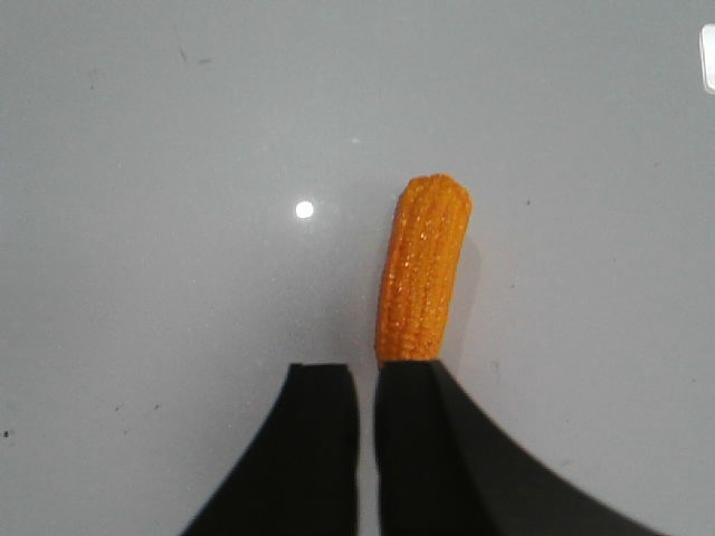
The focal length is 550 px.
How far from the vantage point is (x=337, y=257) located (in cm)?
36.5

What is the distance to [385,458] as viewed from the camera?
8.9 centimetres

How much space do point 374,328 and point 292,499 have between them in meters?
0.270

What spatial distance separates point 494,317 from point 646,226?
121 mm

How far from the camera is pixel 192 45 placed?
1.517 feet

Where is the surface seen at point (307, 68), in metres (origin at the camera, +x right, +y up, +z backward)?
(-0.037, 0.150, -0.443)

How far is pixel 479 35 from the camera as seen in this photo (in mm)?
451

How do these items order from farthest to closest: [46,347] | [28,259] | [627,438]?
1. [28,259]
2. [46,347]
3. [627,438]

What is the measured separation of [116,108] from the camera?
1.422 ft

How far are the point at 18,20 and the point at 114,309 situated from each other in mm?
310

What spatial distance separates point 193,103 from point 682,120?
0.364m

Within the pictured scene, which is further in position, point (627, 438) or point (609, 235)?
point (609, 235)

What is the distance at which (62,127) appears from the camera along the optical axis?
0.427 meters

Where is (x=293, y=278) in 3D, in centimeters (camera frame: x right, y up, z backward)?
(-4.0, -1.5, -35.9)

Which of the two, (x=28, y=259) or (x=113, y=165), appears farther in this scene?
(x=113, y=165)

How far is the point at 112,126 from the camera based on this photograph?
425mm

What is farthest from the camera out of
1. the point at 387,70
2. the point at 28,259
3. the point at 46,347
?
the point at 387,70

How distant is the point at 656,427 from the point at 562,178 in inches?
6.63

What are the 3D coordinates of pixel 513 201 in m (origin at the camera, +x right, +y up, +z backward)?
(0.109, 0.037, -0.376)

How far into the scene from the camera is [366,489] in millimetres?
305

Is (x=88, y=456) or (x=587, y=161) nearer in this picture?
(x=88, y=456)

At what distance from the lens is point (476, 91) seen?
1.389 feet

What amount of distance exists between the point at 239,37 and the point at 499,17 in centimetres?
21.7
